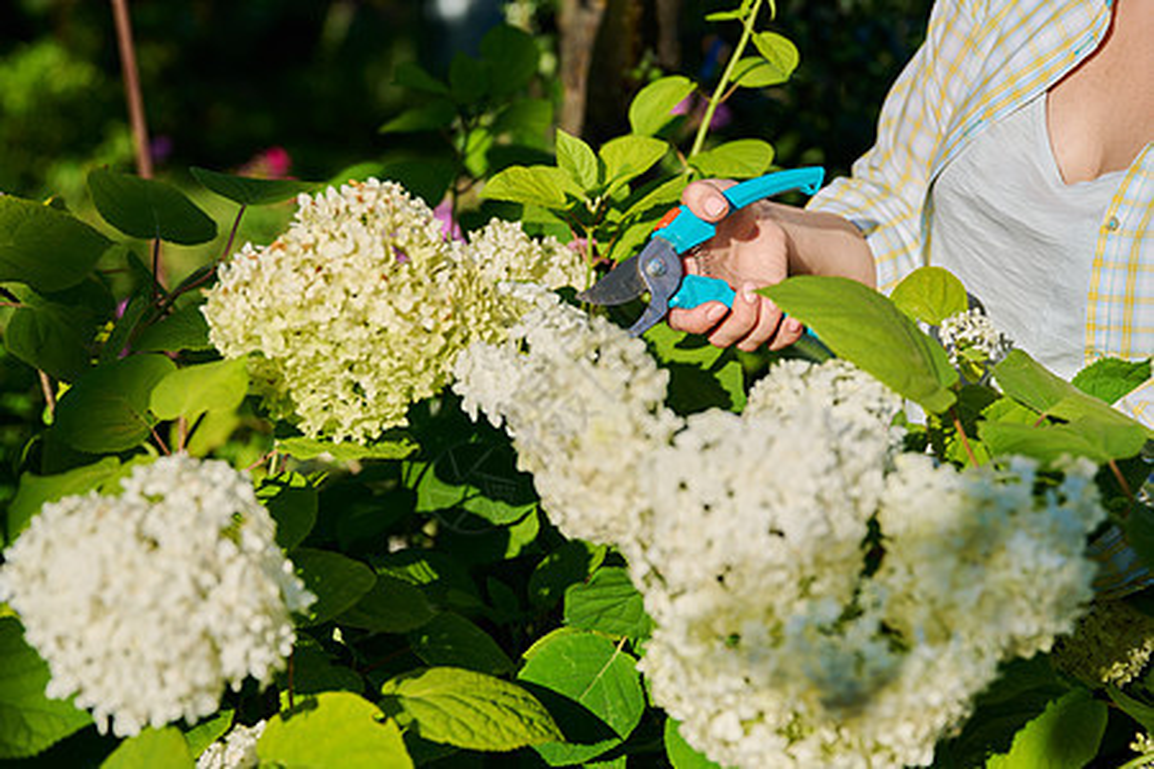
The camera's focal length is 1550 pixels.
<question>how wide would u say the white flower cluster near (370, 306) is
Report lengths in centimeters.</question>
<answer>16.5 cm</answer>
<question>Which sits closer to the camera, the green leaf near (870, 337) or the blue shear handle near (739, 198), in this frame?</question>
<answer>The green leaf</answer>
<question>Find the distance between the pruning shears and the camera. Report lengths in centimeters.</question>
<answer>119.0 cm</answer>
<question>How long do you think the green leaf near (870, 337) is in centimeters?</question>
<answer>12.5 cm</answer>
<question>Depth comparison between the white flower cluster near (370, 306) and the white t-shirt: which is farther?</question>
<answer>The white t-shirt</answer>
